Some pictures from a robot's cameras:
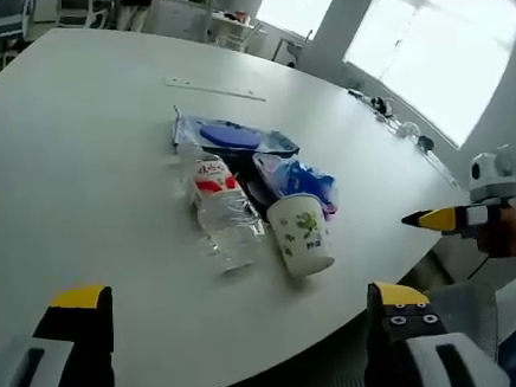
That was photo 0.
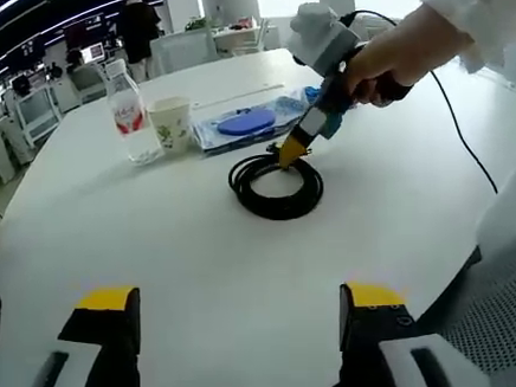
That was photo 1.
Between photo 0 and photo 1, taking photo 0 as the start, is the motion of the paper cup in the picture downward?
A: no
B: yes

A

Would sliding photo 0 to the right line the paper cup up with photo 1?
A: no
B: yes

A

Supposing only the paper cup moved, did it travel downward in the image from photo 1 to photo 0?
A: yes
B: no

A

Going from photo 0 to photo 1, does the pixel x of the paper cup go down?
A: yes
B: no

A

